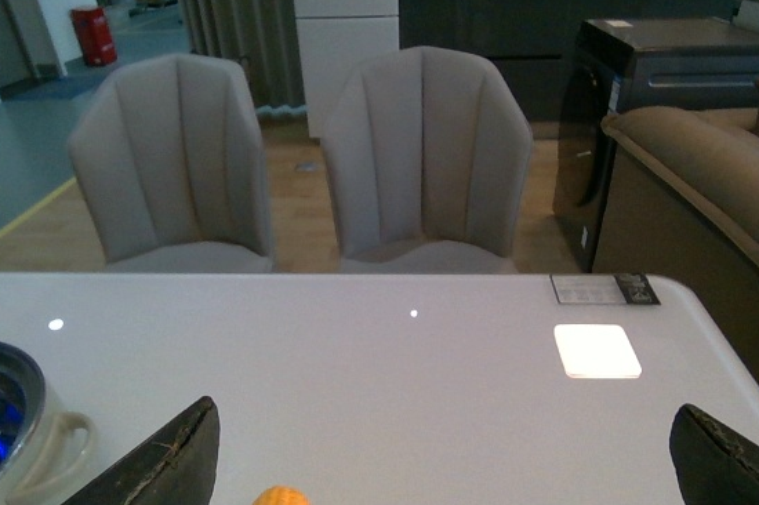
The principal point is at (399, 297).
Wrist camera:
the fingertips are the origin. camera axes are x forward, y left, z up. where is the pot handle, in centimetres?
(25.0, 23.8, -9.7)
